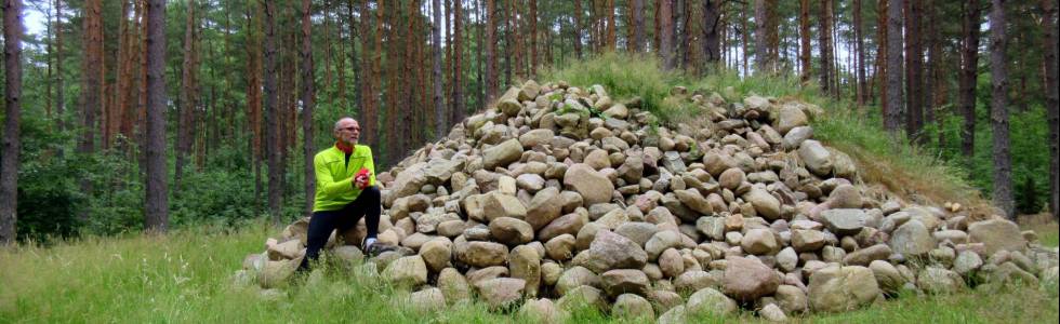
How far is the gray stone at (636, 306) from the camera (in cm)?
446.1
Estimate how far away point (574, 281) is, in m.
4.836
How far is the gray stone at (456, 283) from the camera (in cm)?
488.7
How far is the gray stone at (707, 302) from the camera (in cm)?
441.8
